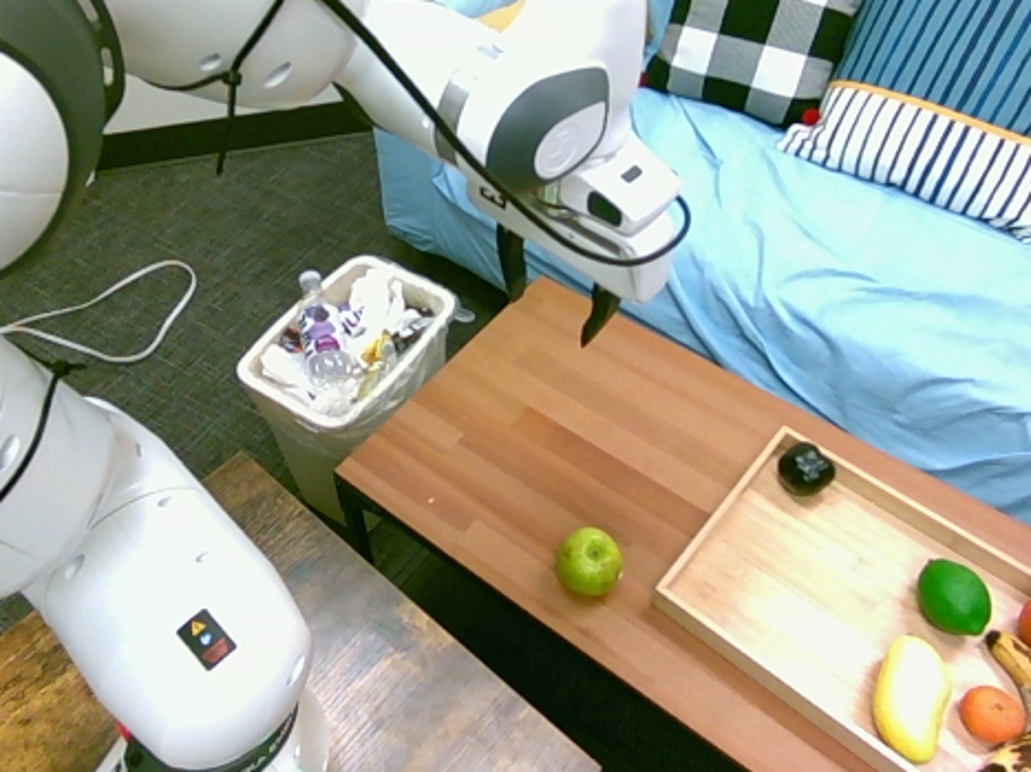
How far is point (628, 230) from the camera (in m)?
0.679
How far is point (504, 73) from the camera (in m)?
0.562
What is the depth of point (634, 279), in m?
0.713
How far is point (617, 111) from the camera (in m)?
0.649
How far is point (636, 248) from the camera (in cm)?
68.5
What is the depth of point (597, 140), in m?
0.612
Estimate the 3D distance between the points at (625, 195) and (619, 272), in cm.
8.1
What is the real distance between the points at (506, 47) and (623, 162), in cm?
15.4
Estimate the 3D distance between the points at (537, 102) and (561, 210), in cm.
19.1
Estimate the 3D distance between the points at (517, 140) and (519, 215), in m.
0.216
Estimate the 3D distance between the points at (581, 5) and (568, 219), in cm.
20.2
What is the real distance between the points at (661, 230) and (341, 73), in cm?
36.3
